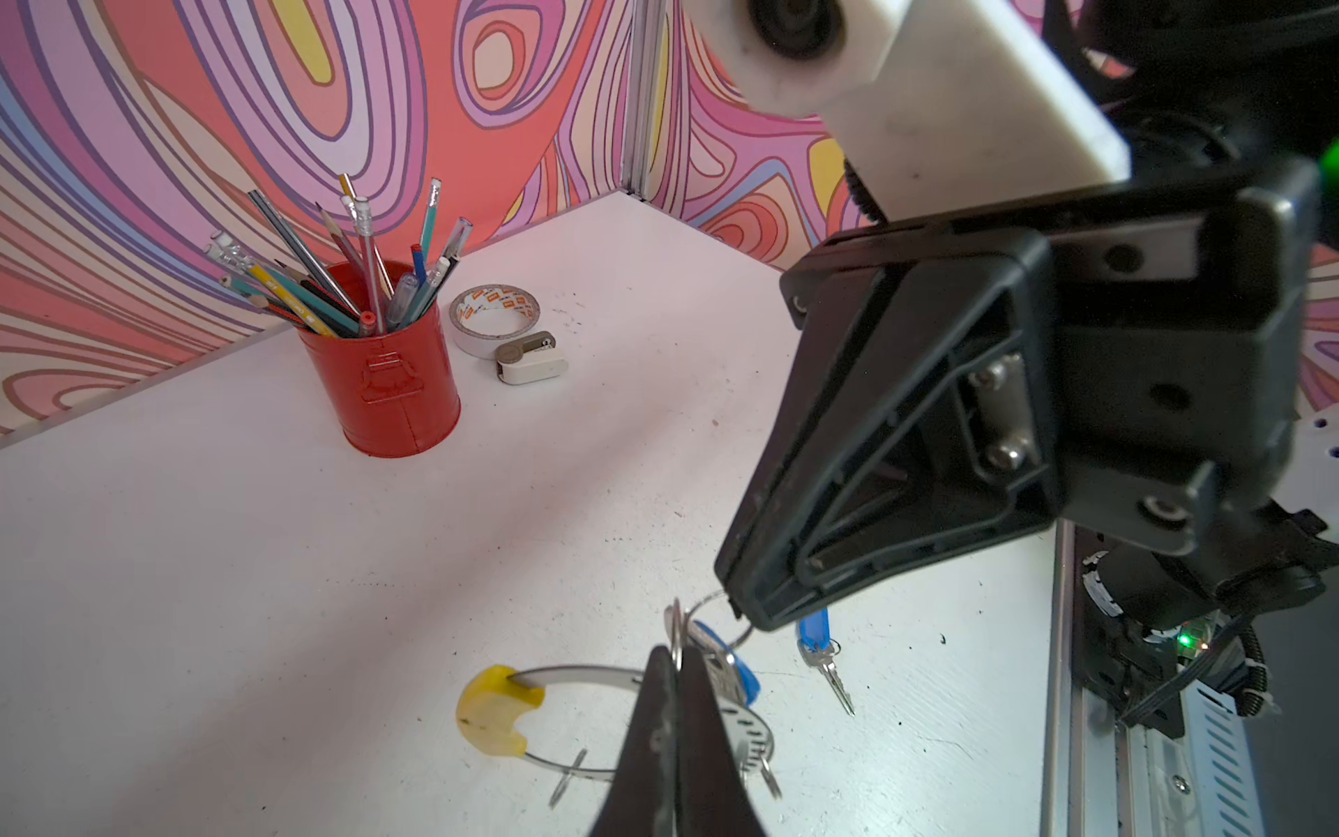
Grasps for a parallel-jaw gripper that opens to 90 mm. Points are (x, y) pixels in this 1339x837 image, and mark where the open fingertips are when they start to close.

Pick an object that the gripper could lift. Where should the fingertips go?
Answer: [[472, 359], [547, 325]]

